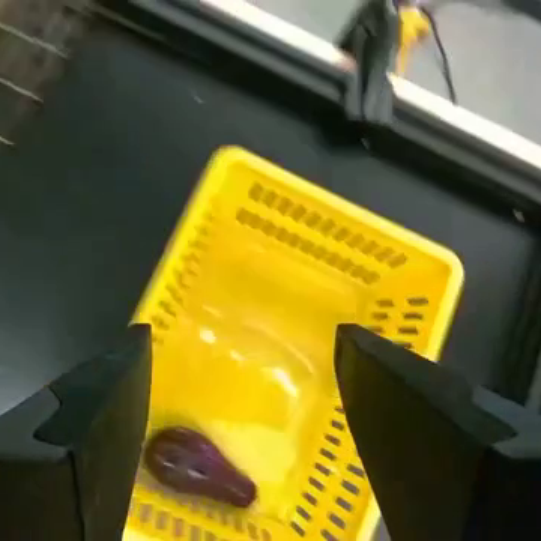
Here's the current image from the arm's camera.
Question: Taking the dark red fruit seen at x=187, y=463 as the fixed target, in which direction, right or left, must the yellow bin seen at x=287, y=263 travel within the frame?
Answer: Left.

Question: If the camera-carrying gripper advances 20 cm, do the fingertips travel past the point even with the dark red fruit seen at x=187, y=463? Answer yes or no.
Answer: Yes.

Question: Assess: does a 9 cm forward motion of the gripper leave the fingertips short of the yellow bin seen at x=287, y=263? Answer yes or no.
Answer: Yes.

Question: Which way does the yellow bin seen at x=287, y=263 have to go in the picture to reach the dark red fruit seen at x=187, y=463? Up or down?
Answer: Down.

